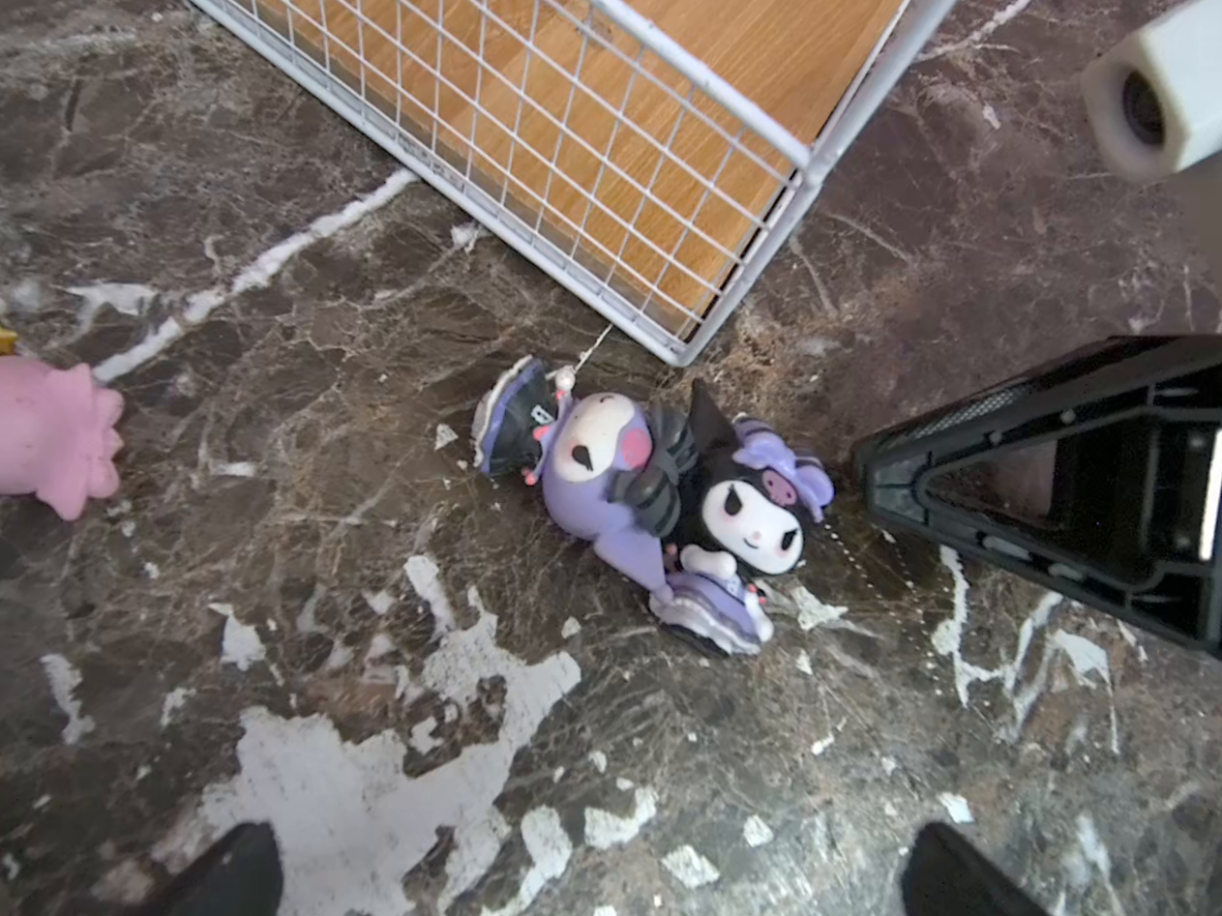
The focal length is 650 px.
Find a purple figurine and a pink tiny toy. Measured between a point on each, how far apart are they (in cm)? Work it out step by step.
Purple figurine: at (756, 488), depth ~ 16.8 cm
Pink tiny toy: at (14, 421), depth ~ 14.0 cm
Offset in the image plane ~ 16.7 cm
Depth offset = 16.8 - 14.0 = 2.8 cm
Straight-line distance = sqrt(offset in the image plane**2 + depth offset**2) = sqrt(16.7**2 + 2.8**2) = 16.9 cm
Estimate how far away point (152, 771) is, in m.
0.150
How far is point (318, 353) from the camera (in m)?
0.184
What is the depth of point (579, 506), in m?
0.162
